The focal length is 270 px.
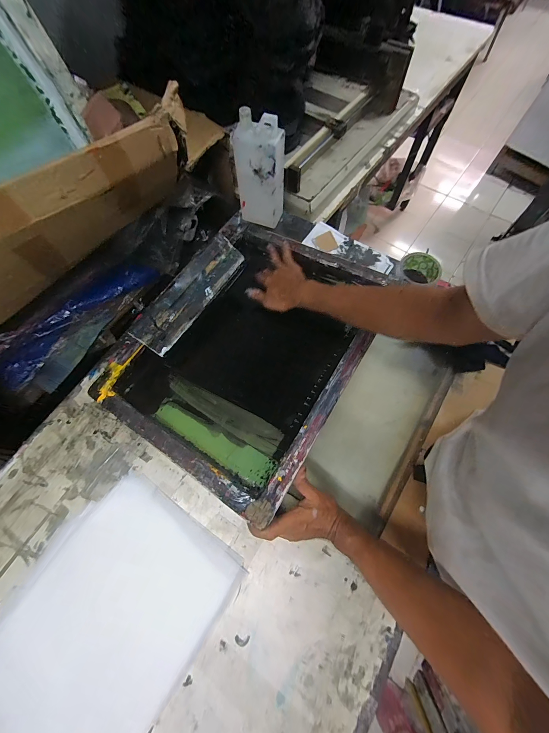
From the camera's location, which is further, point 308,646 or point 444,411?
point 444,411

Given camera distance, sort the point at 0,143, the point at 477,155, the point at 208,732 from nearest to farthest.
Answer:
the point at 208,732 → the point at 0,143 → the point at 477,155

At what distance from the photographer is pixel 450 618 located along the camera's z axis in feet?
0.914

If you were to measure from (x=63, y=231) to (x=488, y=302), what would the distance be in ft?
1.939

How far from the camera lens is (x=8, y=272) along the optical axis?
0.418 m

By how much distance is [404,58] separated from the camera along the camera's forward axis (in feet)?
2.375

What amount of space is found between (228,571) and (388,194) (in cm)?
171.8

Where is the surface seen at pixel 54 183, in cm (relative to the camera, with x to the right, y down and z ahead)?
(-29.6, -24.6, 36.4)

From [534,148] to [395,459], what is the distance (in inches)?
84.44

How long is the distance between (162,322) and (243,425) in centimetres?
26.0

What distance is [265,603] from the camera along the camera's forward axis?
42.2 centimetres

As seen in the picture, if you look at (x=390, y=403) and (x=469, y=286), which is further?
(x=390, y=403)

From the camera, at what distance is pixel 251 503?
1.300 feet

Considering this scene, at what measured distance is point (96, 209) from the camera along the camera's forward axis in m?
0.431

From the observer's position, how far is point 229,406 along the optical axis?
498mm

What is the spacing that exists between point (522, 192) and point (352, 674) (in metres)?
2.471

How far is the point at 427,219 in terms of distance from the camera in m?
1.697

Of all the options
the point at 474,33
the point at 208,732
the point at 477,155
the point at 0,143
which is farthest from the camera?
the point at 477,155

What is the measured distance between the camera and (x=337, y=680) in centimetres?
39.1

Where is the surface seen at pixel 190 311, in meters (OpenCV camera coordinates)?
(-0.175, -0.113, 0.563)

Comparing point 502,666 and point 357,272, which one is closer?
point 502,666

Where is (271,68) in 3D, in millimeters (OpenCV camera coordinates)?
(-7, -679, 619)

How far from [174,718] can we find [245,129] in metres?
0.952
